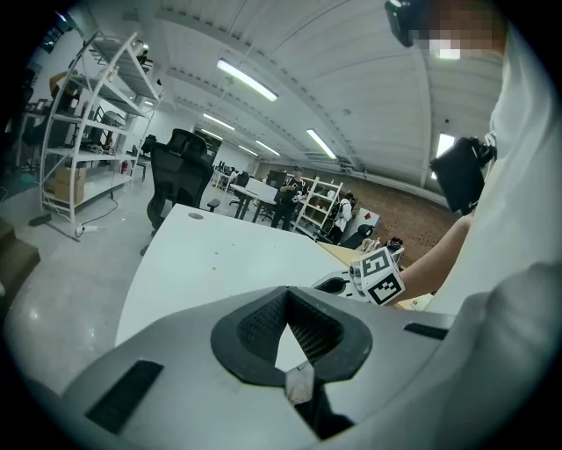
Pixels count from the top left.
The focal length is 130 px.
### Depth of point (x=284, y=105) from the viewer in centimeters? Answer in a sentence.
It's about 251 centimetres away.

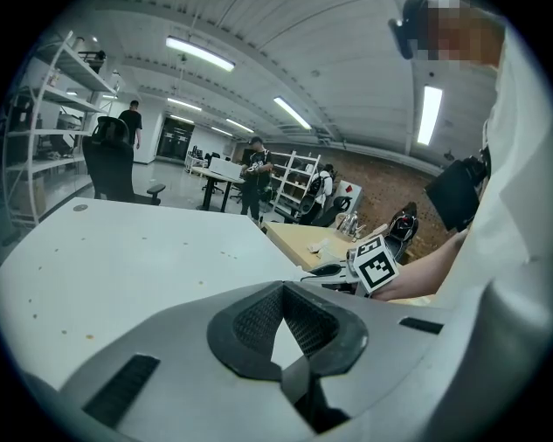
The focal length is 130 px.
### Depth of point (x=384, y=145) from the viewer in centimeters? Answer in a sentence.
It's about 246 centimetres away.

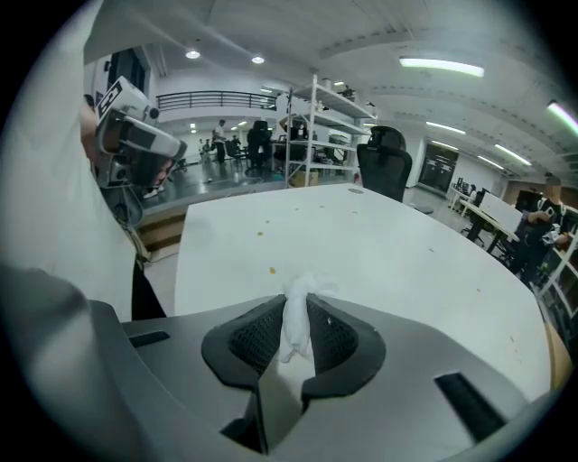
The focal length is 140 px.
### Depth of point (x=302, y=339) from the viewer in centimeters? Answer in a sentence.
It's about 10 centimetres away.

